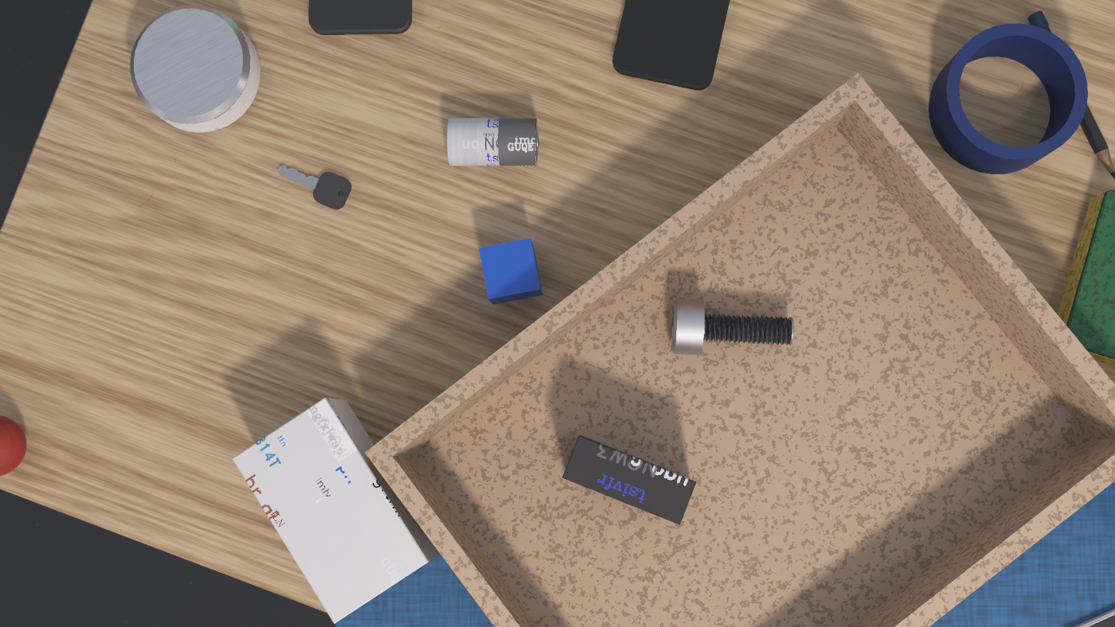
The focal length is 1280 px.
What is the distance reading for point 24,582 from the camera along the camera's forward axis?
152.9cm

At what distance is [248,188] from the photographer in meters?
0.92

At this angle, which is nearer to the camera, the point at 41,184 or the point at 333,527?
the point at 333,527

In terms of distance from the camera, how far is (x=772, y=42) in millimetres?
910

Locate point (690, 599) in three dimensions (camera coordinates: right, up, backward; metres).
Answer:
(0.090, -0.194, -0.869)

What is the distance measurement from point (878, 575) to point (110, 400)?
21.51 inches

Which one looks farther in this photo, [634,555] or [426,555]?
[634,555]

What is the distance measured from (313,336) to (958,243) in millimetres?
443

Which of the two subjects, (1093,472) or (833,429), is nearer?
(1093,472)

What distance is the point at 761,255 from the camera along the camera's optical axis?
0.89 metres

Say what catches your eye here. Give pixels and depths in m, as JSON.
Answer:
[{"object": "key", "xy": [322, 186], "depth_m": 0.909}, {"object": "box", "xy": [334, 507], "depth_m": 0.819}]

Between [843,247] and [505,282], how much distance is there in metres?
0.24

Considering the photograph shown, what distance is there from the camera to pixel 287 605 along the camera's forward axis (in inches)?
59.60

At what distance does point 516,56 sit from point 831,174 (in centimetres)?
23.9

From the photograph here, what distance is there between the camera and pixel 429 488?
2.824 ft

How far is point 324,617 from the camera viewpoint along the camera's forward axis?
1511 millimetres

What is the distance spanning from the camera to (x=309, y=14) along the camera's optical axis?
0.92 m

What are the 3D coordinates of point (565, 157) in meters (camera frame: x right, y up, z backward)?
(0.005, 0.110, -0.908)
